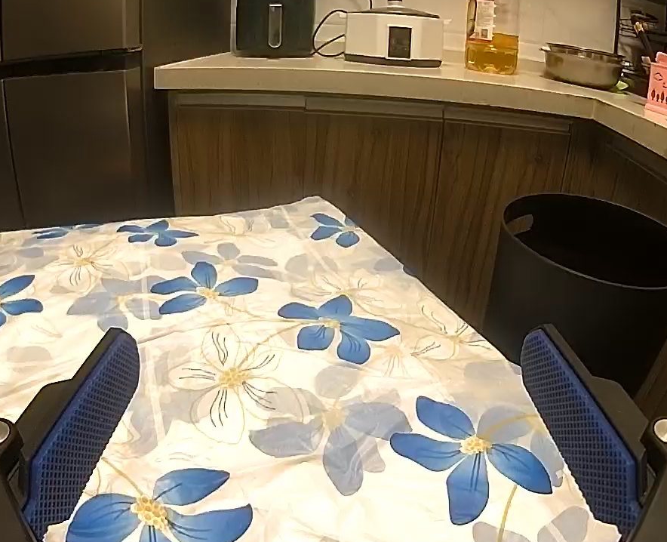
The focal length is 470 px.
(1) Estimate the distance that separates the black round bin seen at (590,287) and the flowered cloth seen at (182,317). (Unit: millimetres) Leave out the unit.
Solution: 343
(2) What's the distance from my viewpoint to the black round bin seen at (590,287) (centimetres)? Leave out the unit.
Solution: 34.5
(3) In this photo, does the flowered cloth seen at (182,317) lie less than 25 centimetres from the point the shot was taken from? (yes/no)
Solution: no
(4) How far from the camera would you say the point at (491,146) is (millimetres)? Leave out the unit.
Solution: 939
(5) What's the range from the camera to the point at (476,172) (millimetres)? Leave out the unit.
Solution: 971
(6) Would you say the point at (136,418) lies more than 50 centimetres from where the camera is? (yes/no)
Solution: no
